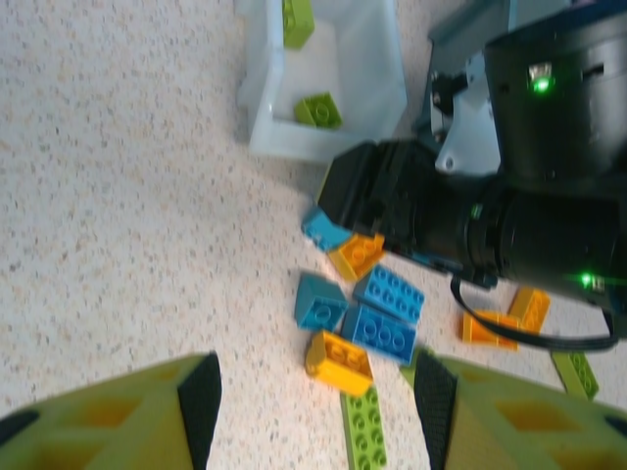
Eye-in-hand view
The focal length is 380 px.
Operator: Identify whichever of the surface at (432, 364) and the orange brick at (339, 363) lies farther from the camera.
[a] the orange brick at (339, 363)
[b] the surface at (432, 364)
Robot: [a] the orange brick at (339, 363)
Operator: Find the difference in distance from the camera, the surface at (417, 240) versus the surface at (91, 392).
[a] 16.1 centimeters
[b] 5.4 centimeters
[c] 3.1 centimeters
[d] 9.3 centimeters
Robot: [a] 16.1 centimeters
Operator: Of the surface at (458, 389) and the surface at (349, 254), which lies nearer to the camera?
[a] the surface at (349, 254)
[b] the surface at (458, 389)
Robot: [b] the surface at (458, 389)
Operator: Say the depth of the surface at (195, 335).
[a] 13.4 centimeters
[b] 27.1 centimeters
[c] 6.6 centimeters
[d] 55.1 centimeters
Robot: [b] 27.1 centimeters
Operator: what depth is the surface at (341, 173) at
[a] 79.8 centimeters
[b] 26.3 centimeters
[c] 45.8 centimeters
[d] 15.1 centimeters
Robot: [b] 26.3 centimeters
